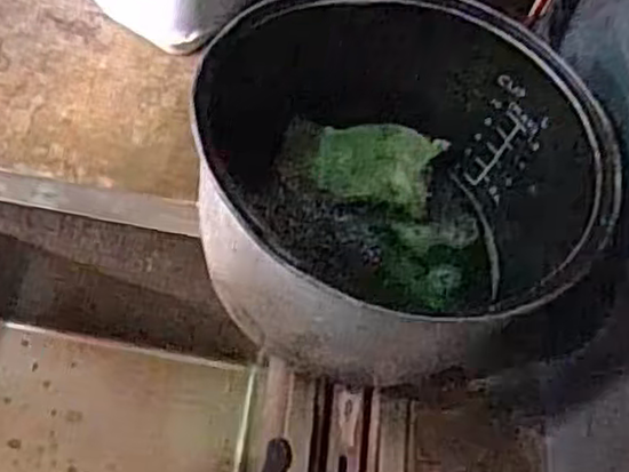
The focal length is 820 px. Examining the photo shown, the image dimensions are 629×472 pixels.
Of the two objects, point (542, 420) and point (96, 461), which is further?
point (96, 461)

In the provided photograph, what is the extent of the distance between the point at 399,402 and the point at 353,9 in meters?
0.250

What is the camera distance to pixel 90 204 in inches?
22.06

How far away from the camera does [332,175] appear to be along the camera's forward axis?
0.559 m

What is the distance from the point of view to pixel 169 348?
0.723m

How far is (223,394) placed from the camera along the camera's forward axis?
28.26 inches

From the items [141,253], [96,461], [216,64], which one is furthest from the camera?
[96,461]

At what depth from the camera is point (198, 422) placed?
0.706m

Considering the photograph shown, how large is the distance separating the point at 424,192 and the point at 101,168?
231 millimetres

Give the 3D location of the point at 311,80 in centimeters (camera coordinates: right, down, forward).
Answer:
(-0.2, -10.6, 55.3)

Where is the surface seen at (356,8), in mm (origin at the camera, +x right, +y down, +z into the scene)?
(26, -144, 516)

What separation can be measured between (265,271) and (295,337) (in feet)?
0.157

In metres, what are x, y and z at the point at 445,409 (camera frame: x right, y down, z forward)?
(0.081, 0.109, 0.542)

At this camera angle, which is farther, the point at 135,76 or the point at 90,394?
the point at 90,394

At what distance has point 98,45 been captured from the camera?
633 millimetres

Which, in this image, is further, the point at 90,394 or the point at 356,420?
the point at 90,394

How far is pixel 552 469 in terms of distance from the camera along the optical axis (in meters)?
0.531

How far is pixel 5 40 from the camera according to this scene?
61.3 centimetres

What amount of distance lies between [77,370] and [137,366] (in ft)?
0.175

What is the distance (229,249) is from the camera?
1.516 ft

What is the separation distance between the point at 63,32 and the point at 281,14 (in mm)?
221

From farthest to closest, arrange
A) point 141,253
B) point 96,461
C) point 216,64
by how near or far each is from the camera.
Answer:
point 96,461
point 141,253
point 216,64

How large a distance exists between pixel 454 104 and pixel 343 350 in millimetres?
200
